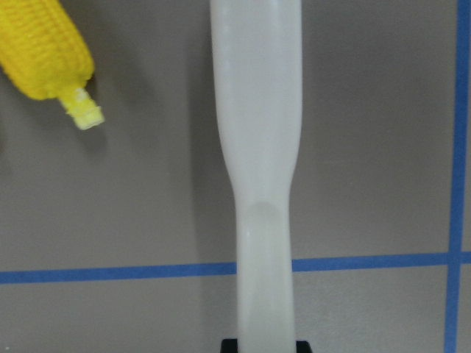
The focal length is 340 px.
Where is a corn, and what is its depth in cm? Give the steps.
Location: (46, 59)
Edges: (5, 71), (90, 56)
Apparent size = √((90 − 5)² + (71 − 56)²) = 86 px
True size ≈ 5.1 cm
Depth = focal length × true size ÷ apparent size = 340 × 5.1 ÷ 86 = 20.2 cm
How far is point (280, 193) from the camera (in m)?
0.15
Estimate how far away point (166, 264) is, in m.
0.27
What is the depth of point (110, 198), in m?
0.26
